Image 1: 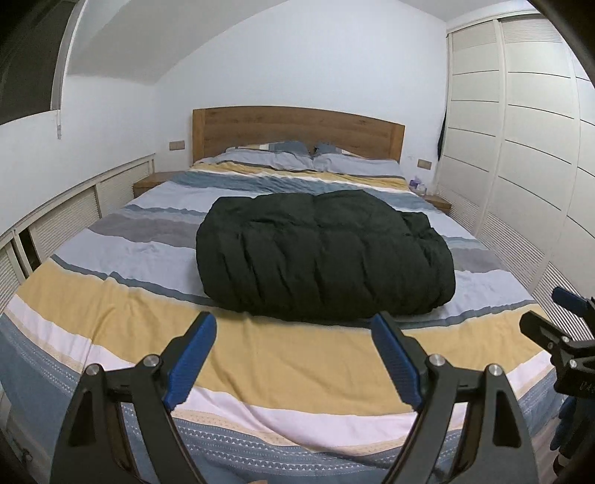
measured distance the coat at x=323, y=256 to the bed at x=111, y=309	469 mm
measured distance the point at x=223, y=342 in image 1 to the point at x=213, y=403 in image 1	116 mm
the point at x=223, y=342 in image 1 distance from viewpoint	359 mm
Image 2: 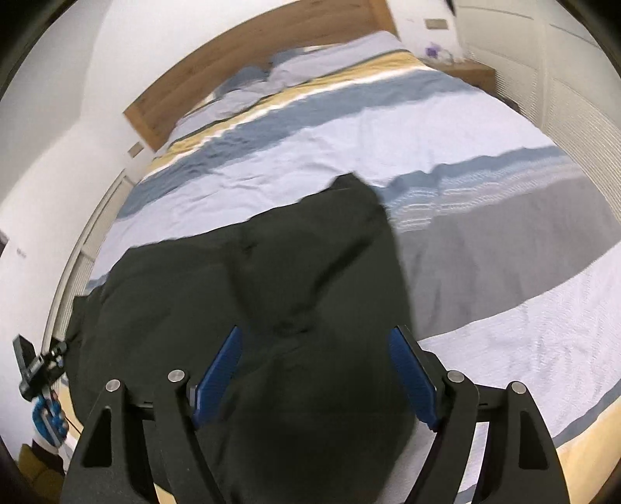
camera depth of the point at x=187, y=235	512 mm
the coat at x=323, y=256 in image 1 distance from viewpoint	380 mm
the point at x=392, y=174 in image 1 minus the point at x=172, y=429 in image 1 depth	1524 mm
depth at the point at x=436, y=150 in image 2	359 mm
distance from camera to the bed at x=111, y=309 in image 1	373 mm
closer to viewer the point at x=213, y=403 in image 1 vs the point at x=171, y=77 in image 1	The point at x=213, y=403 in image 1
